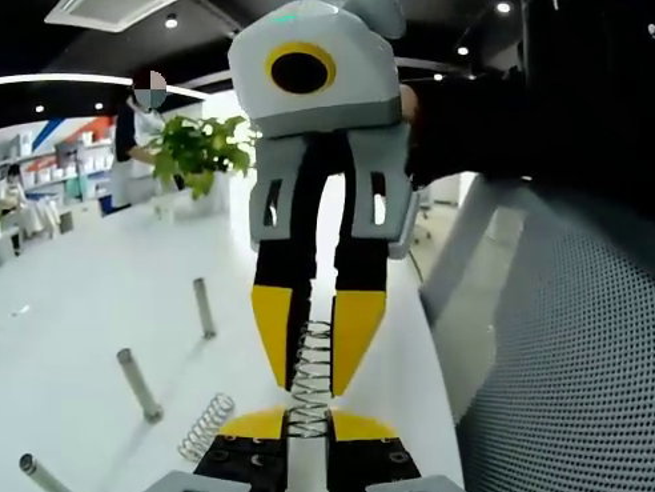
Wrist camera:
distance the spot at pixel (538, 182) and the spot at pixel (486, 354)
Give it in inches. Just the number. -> 6.4
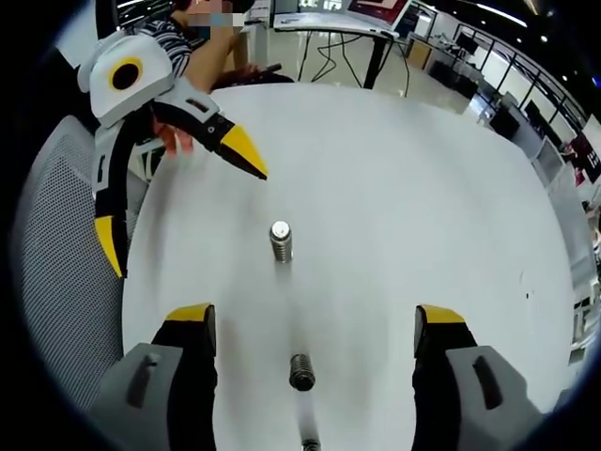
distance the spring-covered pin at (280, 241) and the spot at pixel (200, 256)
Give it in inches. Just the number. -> 3.9
